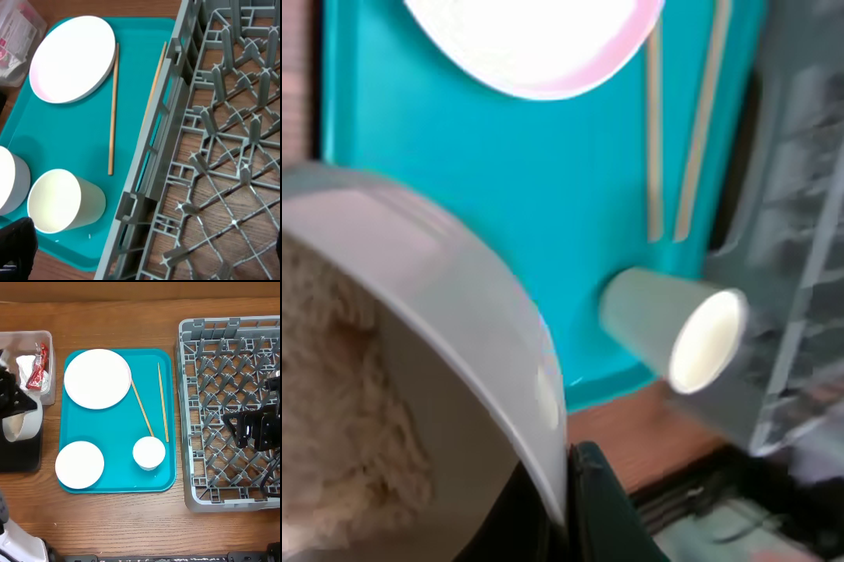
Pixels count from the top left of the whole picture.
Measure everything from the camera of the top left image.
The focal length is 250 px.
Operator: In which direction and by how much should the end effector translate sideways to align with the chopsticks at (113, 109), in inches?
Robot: 2.8 inches to the left.
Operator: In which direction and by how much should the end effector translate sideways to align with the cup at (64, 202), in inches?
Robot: 4.3 inches to the left.
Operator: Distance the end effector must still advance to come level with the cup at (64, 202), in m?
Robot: 0.169 meters.
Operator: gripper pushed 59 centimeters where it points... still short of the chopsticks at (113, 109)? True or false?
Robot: False.
